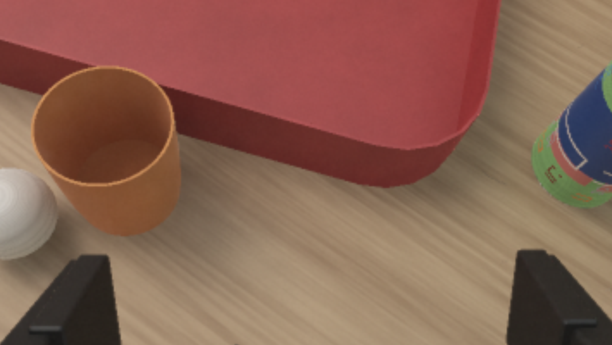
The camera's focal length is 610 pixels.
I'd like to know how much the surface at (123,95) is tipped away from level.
89 degrees
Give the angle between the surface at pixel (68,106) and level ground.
90 degrees
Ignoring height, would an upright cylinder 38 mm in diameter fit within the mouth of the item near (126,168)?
Yes
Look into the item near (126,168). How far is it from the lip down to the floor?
65 mm
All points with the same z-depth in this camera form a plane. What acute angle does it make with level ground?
25 degrees
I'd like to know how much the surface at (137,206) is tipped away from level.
89 degrees
